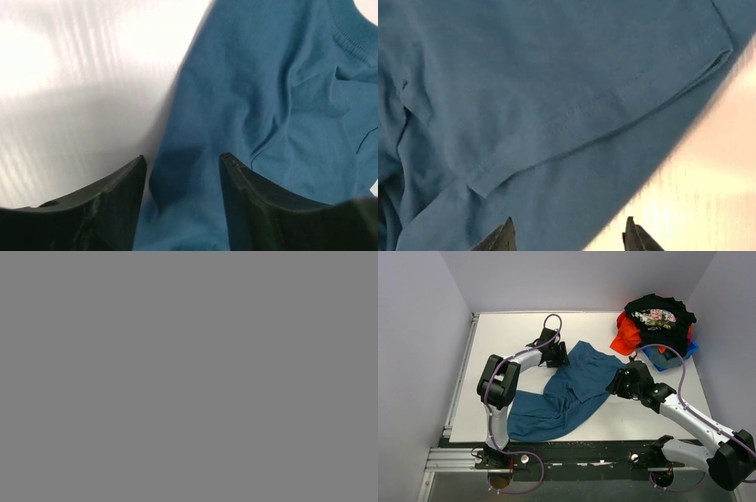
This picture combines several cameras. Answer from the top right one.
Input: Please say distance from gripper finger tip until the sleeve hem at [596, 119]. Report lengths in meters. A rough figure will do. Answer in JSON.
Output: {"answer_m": 0.12}
